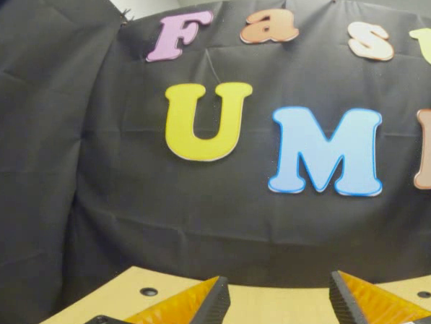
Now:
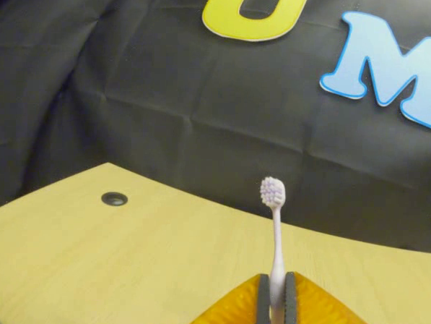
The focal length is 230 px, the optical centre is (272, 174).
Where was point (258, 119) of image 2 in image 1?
[231, 223]
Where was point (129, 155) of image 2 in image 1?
[146, 260]
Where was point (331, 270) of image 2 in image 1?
[305, 315]
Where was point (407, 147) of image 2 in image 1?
[347, 214]
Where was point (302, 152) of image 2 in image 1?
[269, 242]
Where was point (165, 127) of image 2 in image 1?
[169, 236]
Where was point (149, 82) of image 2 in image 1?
[146, 204]
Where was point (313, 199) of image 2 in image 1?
[287, 268]
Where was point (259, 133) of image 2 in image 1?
[234, 232]
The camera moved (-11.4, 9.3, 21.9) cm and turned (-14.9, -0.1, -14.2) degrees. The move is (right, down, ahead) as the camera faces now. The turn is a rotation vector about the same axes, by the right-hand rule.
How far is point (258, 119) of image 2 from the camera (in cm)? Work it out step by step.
Match in image 1: (231, 223)
Lens distortion: too large to triangulate
Depth by eye ≈ 50.7 cm
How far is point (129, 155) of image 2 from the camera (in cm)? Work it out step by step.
Match in image 1: (146, 260)
Lens distortion: too large to triangulate
Depth by eye ≈ 55.8 cm
